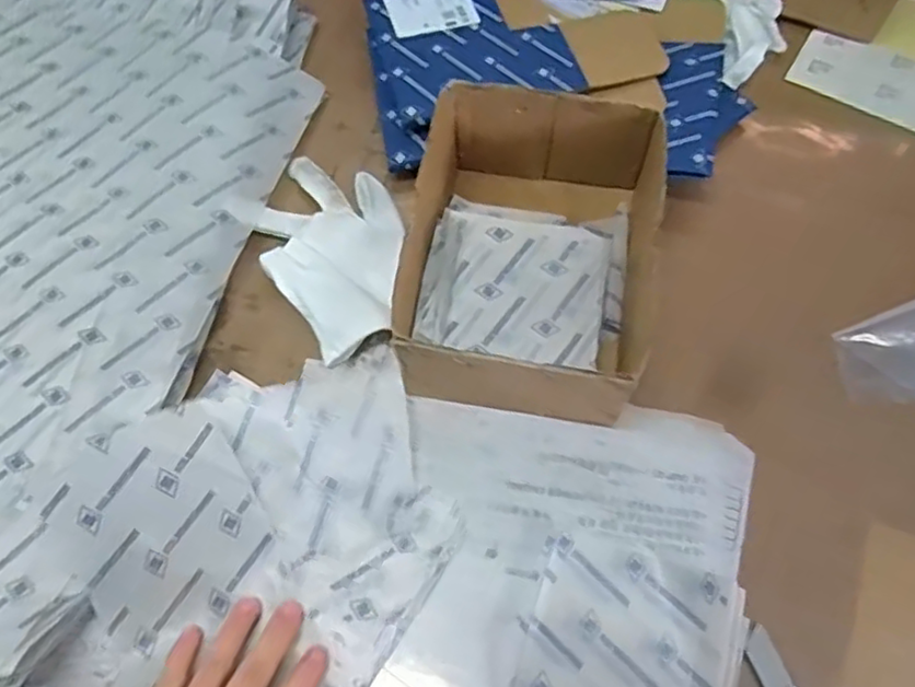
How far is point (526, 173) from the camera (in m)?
0.45
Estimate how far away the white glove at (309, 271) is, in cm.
54.1
